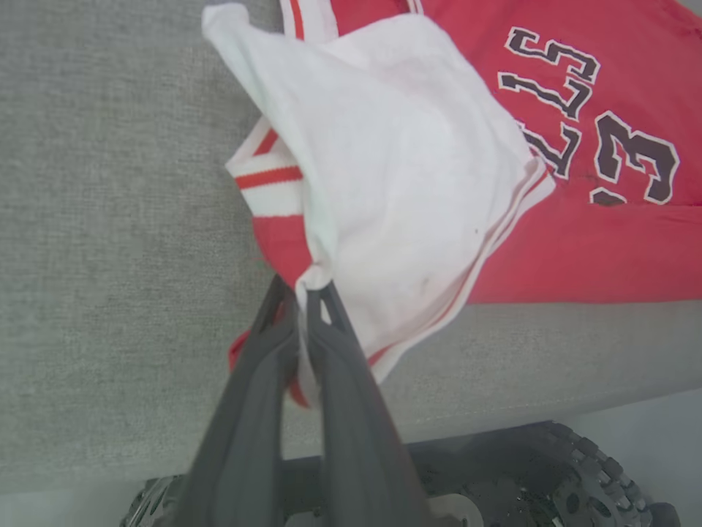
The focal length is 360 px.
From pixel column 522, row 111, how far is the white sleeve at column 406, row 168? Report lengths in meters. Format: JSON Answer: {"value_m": 0.12}
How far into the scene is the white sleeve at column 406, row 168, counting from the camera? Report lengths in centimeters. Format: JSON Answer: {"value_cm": 13}
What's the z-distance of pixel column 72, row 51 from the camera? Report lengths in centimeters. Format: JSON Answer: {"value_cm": 13}
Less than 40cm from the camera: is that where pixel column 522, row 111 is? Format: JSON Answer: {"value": true}
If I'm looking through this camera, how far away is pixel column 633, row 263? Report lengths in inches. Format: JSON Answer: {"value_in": 9}
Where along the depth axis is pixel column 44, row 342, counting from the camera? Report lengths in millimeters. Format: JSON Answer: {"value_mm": 121}
